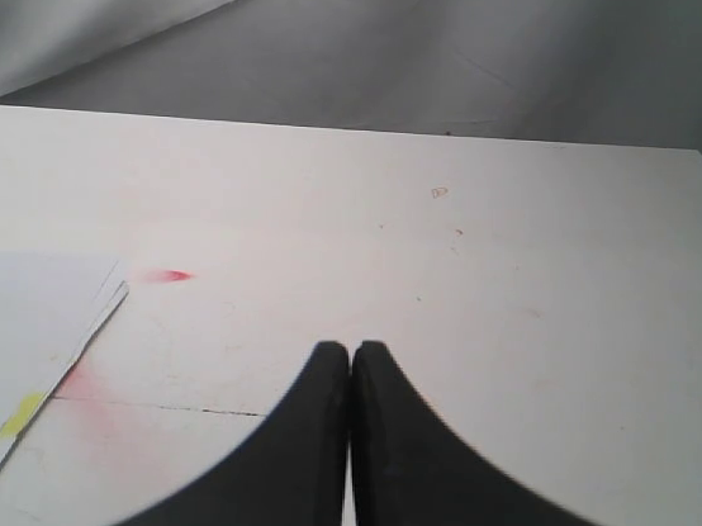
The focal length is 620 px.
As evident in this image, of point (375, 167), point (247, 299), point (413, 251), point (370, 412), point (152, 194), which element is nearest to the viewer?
point (370, 412)

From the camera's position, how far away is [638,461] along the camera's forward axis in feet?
1.074

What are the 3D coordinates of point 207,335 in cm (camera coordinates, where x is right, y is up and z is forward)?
(-9.0, -4.5, 39.0)

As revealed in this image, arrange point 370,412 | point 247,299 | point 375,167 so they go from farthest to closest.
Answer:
1. point 375,167
2. point 247,299
3. point 370,412

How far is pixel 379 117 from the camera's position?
3.016 ft

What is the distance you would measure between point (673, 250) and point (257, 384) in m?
0.347

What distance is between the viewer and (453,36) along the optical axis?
84.5cm

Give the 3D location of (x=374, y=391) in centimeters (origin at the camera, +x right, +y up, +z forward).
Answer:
(0.4, -1.9, 9.6)

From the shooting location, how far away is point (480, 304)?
0.429 metres

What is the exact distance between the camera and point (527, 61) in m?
0.854

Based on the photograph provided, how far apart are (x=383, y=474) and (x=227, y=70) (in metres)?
0.894

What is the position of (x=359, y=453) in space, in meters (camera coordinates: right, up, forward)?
(0.001, -0.030, 0.099)

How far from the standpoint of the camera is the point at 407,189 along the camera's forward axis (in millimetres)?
562

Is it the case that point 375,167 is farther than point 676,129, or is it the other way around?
point 676,129

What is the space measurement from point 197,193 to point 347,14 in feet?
1.410

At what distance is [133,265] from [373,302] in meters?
0.173

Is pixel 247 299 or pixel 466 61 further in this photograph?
pixel 466 61

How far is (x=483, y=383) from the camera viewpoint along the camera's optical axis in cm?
36.7

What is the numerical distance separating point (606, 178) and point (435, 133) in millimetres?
364

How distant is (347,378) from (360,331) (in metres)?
0.299

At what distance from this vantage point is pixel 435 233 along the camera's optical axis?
501mm

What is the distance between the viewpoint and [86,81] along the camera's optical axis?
3.013 feet

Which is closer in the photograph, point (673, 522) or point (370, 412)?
point (370, 412)
